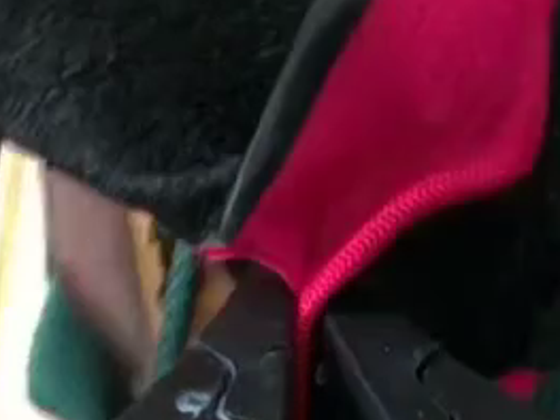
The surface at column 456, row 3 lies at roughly 9.5cm from the camera.
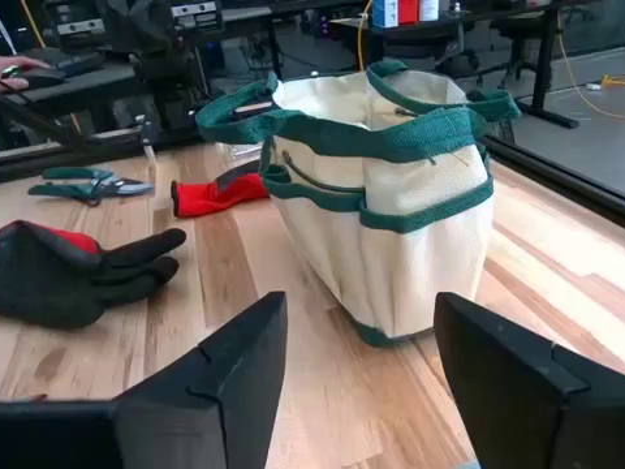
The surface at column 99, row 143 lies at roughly 69.3cm from the camera.
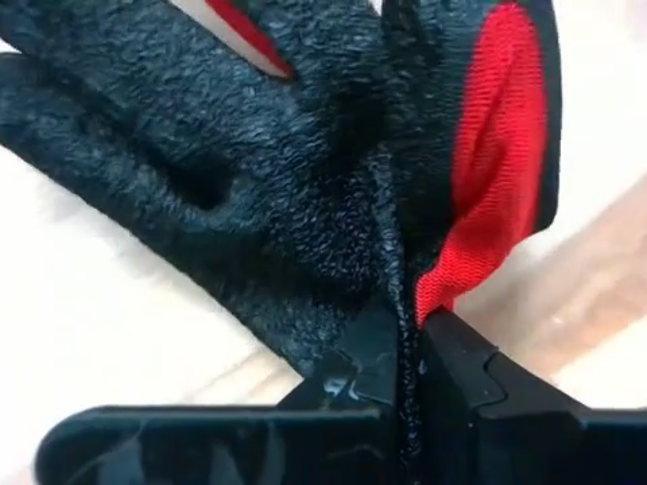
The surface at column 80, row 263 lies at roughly 11.7cm from the camera.
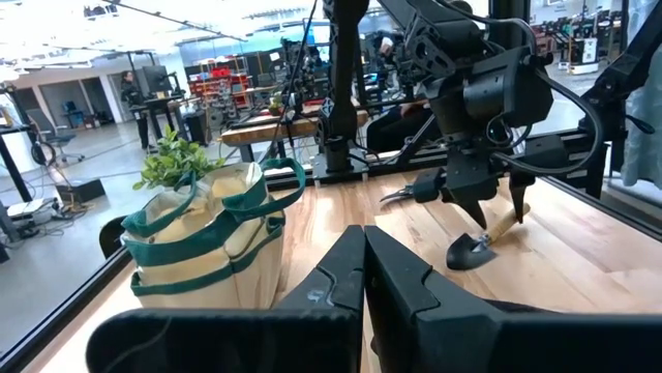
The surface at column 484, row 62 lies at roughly 35.6cm from the camera.
